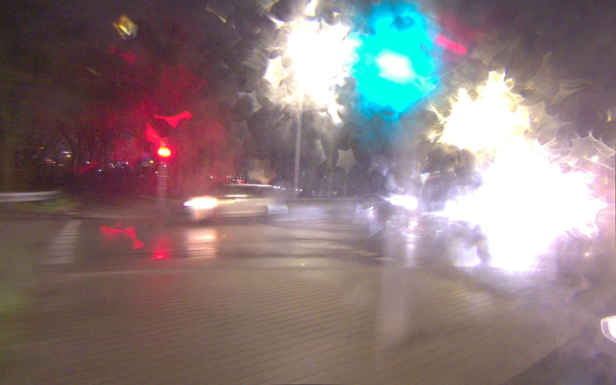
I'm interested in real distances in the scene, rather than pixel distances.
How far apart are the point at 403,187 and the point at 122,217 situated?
12.3 metres

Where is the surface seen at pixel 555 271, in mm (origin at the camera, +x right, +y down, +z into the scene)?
(4711, 1412, 6080)

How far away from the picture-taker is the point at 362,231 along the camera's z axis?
389 inches

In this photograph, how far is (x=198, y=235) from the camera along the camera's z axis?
26.4ft

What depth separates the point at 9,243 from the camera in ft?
20.1

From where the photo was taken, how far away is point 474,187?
140 ft

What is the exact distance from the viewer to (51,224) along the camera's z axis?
9.34 meters

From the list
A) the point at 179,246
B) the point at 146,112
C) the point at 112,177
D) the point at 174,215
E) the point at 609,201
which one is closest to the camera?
the point at 179,246

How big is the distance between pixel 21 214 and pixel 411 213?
1381 cm

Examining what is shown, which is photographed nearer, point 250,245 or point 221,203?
point 250,245

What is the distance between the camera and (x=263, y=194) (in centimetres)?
1262

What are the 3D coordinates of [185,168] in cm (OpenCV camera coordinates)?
(-832, -170, 2101)

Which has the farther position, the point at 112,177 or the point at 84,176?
the point at 84,176

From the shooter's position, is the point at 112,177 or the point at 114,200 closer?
the point at 114,200

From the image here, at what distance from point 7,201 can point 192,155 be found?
10045 millimetres

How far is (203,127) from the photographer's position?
19.7m

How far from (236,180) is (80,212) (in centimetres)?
918

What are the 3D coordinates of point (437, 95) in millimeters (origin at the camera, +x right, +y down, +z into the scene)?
(1078, -810, 2676)

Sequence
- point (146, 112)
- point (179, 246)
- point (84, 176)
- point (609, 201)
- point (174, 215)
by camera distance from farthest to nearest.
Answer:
point (84, 176)
point (146, 112)
point (609, 201)
point (174, 215)
point (179, 246)

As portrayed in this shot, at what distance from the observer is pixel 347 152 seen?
24.4 m

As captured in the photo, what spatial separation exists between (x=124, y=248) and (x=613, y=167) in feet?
75.6

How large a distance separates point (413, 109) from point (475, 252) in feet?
18.6

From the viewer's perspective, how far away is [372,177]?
3715cm
